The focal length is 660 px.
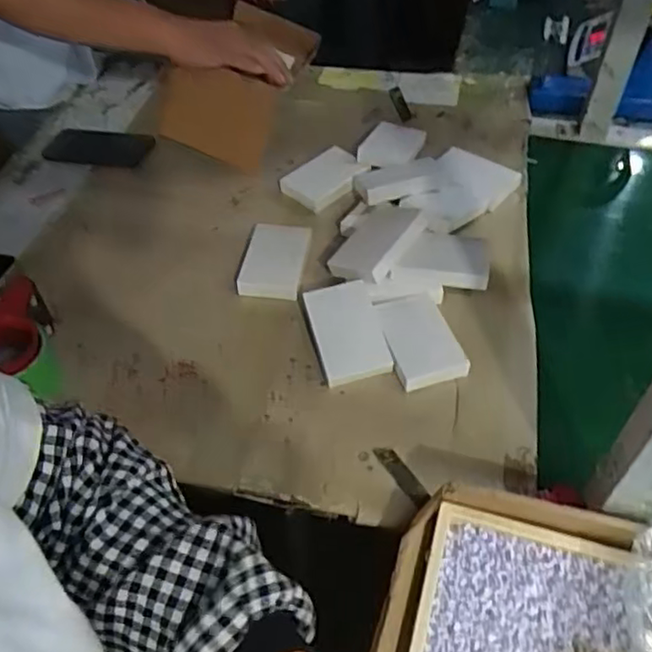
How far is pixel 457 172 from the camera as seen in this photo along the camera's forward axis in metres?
0.90

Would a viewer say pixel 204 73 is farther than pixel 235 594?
Yes

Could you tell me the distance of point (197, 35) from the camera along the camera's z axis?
838mm

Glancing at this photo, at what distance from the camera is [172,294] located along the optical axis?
2.665ft

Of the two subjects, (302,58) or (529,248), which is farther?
(302,58)

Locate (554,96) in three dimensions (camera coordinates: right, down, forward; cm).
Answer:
(36.5, -36.6, 105.1)

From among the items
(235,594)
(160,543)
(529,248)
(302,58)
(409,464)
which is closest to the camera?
(235,594)

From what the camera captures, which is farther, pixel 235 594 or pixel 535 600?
pixel 535 600

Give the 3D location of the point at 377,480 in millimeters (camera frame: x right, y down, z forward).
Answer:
(48, 146, 623)

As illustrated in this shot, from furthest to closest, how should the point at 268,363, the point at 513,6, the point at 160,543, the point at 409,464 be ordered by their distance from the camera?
the point at 513,6 > the point at 268,363 > the point at 409,464 > the point at 160,543

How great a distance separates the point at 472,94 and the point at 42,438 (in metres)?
0.95

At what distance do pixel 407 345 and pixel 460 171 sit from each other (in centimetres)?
31.8

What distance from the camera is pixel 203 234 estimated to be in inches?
33.53

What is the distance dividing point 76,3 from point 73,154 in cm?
27.4

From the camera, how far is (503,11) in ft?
4.43

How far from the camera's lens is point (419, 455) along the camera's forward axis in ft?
2.11

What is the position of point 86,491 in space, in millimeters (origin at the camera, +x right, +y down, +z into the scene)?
(-128, 88, 352)

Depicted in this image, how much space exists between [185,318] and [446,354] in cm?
30.9

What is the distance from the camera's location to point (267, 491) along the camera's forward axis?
2.036 feet

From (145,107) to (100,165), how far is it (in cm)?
26.0

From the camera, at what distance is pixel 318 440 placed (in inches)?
25.73

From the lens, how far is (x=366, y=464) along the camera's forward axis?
635 mm

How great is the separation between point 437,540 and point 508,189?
1.724 ft
